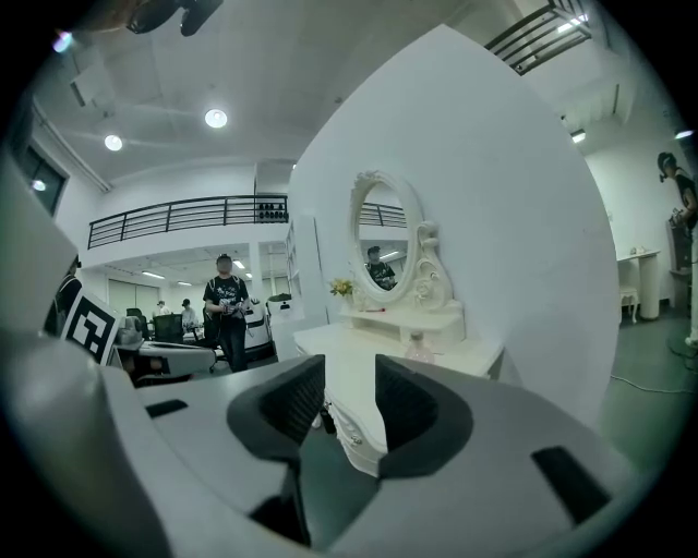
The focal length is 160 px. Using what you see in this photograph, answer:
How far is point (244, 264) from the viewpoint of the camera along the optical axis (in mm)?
4097

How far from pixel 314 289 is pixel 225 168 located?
14.806ft

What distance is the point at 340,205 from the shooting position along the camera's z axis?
1192mm

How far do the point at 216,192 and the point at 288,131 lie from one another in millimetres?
2401

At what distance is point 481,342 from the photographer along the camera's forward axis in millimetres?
400

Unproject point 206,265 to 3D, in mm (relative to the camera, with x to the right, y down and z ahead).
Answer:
(-3885, -328, 3673)

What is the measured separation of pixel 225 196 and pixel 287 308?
3.179 meters

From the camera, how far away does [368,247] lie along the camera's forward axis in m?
0.953

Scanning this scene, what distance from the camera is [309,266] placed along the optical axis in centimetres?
169.7

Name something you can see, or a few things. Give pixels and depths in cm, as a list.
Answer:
- bottle (414,347): 34.7 cm

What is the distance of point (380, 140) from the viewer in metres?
0.711

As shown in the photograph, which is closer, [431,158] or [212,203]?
[431,158]

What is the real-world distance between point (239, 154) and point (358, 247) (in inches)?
172.19

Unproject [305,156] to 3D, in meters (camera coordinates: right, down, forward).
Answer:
(-0.614, -1.736, 2.007)

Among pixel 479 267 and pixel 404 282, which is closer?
pixel 479 267

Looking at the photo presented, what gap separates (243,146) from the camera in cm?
297.0

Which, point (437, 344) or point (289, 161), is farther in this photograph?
point (289, 161)

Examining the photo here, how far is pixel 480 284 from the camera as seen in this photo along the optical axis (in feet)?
1.375
